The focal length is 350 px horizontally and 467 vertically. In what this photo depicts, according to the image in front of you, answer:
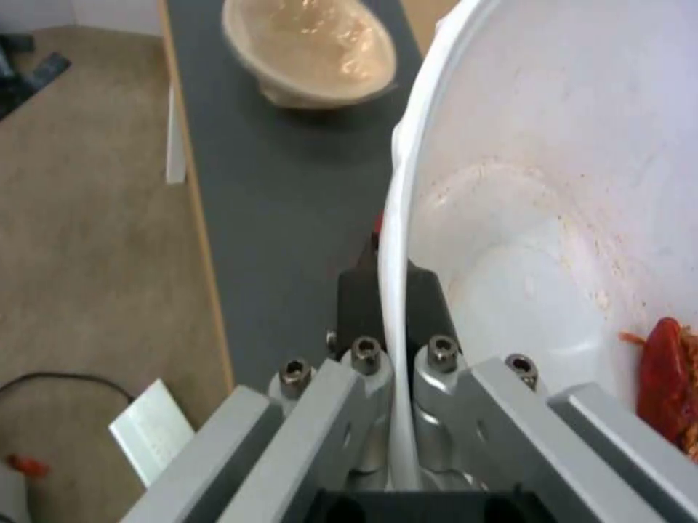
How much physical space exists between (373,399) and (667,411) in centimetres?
16.2

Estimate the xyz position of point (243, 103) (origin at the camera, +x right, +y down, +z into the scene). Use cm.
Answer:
(-13.2, -14.8, 44.1)

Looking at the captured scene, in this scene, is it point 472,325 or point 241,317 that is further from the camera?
point 241,317

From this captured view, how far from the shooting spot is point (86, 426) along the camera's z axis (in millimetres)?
845

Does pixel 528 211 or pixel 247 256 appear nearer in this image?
pixel 528 211

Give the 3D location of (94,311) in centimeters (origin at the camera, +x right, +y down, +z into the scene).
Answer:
(-67.3, 10.1, 92.9)

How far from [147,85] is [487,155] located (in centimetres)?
133.3

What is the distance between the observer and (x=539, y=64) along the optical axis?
0.169 metres

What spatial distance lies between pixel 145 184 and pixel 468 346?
3.832 ft

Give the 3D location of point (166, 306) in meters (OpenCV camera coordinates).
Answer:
(-0.522, 0.096, 1.007)

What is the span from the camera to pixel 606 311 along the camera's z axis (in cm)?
19.1

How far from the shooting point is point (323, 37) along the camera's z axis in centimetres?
48.3

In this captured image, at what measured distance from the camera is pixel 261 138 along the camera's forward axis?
1.423 ft

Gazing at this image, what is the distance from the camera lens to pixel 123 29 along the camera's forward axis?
1.212m

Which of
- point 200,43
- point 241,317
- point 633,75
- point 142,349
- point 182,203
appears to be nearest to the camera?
point 633,75

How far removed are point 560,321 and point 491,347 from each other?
43 mm

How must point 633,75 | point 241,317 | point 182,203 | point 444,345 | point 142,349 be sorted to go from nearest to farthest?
point 444,345 → point 633,75 → point 241,317 → point 142,349 → point 182,203

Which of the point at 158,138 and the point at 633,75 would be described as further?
the point at 158,138

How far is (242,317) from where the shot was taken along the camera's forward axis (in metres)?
0.354

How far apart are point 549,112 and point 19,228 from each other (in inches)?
48.25

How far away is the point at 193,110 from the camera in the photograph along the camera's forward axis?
0.411m

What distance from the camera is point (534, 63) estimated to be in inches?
6.62

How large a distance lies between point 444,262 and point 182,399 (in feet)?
3.141
